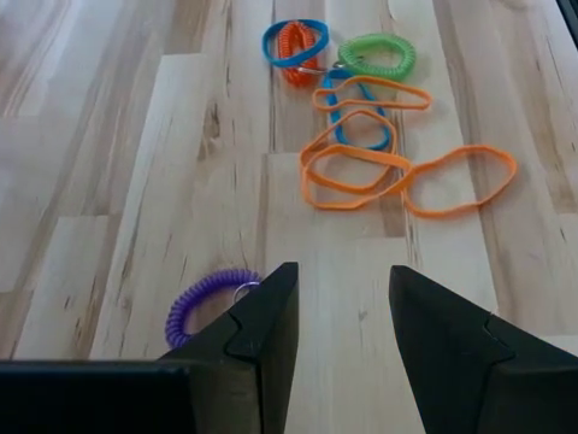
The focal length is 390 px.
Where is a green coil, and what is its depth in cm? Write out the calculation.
Pixel: (377, 41)
Edge pixels: (339, 48), (415, 61)
Apparent size = √((415 - 339)² + (61 - 48)²) = 77 px
Actual size ≈ 5.6 cm
Depth = focal length · actual size / apparent size = 390 · 5.6 / 77 = 28.4 cm
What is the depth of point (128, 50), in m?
0.319
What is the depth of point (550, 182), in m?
0.234
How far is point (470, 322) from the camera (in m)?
0.071
